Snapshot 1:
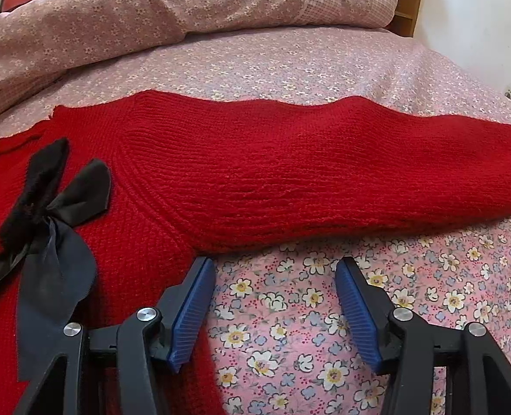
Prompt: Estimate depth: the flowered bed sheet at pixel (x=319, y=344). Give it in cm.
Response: 9.4 centimeters

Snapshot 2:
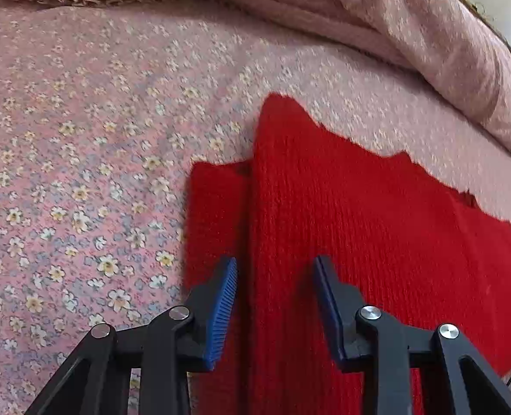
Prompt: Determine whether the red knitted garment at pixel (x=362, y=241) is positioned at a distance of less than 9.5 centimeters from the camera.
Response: No

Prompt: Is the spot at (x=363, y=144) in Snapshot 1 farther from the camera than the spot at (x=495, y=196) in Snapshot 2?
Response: No

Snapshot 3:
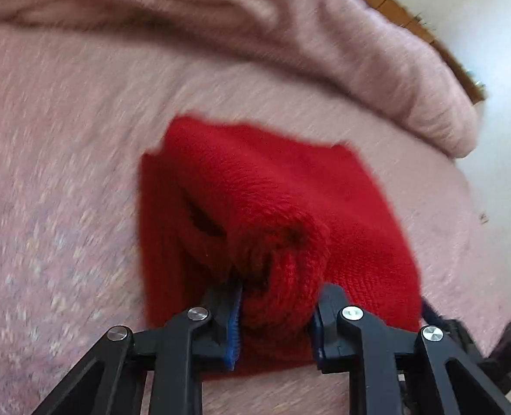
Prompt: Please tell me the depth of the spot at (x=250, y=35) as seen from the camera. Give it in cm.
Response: 31.8 centimeters

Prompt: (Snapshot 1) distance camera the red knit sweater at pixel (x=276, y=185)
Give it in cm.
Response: 13.0 centimeters

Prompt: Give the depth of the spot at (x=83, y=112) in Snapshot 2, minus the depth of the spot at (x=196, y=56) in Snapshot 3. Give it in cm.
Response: -16.4 centimeters

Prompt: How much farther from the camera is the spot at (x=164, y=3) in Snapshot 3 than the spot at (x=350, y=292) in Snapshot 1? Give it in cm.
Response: 15.3 centimeters

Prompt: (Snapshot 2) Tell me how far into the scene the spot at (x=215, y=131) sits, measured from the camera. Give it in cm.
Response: 17.9 centimeters

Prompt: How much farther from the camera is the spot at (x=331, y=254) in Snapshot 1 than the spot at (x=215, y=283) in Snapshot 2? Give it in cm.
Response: 2.3 centimeters

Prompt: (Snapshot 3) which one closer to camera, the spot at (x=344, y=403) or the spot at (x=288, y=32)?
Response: The spot at (x=344, y=403)

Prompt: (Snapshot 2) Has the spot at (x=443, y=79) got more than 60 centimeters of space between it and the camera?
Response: No

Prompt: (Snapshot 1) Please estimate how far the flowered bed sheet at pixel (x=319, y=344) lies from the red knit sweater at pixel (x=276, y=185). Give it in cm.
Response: 7.6 centimeters

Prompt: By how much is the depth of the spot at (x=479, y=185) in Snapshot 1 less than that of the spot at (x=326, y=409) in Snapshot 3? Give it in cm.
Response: 6.1 centimeters

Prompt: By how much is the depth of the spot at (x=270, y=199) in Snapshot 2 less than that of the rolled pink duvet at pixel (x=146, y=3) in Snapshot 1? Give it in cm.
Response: 14.0 centimeters

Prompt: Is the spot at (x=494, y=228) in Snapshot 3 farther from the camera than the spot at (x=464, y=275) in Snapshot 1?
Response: Yes

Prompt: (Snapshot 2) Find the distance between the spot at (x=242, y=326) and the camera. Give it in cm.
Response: 11.3 centimeters

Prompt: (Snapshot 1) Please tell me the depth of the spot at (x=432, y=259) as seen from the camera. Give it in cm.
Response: 11.3 centimeters

